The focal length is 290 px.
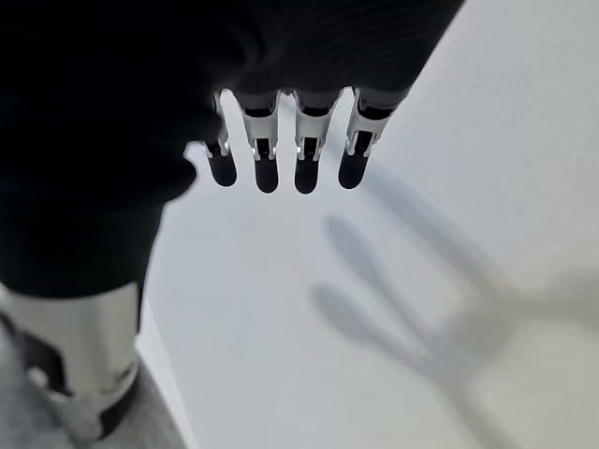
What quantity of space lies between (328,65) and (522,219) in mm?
222

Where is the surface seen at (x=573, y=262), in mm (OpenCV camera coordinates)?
(192, 16, 196)

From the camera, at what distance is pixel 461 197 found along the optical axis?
9.45 inches

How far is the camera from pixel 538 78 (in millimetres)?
230

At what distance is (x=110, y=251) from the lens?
66 mm

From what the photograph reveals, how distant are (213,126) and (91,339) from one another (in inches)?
2.61

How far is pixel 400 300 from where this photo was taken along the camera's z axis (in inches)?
10.13

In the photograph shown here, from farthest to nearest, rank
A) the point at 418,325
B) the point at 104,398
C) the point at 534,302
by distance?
the point at 418,325, the point at 534,302, the point at 104,398

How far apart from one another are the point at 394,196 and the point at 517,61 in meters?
0.141

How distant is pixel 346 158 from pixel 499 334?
173 mm

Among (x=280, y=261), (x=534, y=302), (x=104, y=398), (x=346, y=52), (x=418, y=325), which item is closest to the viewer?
(x=346, y=52)

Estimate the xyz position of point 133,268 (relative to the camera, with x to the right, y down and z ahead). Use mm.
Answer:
(-40, 8, 79)

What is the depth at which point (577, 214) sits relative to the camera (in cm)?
20.1

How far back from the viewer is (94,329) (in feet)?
0.259

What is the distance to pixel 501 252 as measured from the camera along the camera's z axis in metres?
0.219

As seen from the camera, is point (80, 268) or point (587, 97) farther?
point (587, 97)

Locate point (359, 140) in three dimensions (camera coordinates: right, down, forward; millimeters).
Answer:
(35, -46, 139)

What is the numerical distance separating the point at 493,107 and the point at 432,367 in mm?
216

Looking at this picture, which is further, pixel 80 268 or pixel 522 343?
pixel 522 343

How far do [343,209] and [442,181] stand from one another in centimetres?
9.1

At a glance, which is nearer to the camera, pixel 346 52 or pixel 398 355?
pixel 346 52

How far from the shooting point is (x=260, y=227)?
34.8 centimetres

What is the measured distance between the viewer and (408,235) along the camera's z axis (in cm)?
26.1
